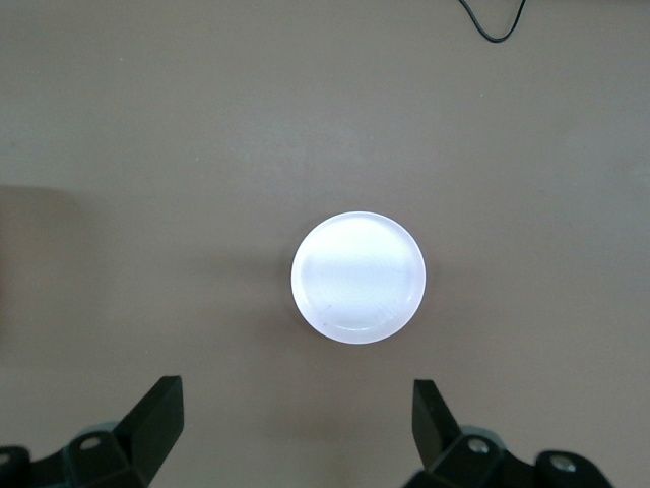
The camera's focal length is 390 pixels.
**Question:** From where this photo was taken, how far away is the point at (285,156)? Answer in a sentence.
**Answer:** In camera coordinates, the point at (285,156) has a depth of 539 millimetres.

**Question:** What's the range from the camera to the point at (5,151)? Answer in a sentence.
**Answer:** From the look of it, the point at (5,151) is 532 millimetres from the camera.

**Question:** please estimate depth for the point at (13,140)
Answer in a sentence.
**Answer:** Measured from the camera, the point at (13,140) is 530 millimetres away.

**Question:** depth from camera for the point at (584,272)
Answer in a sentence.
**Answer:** Relative to the camera, the point at (584,272) sits at a depth of 564 millimetres.

